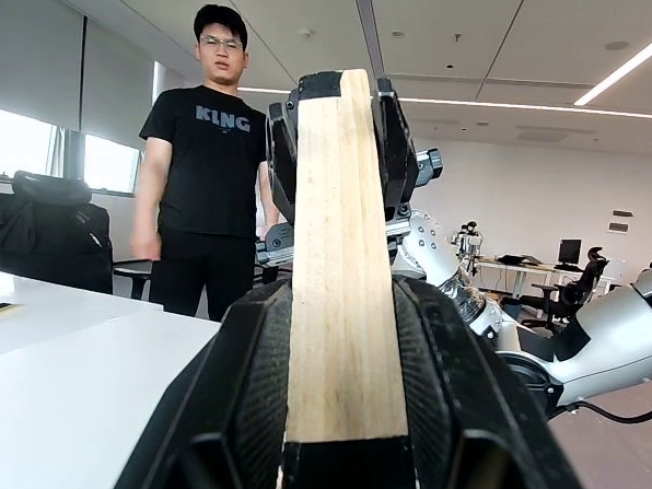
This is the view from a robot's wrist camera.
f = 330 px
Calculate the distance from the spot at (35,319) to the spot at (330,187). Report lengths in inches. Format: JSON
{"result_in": 31.7}
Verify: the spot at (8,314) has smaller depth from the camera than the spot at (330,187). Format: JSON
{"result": false}
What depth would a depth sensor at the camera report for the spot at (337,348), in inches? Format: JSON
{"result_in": 3.3}
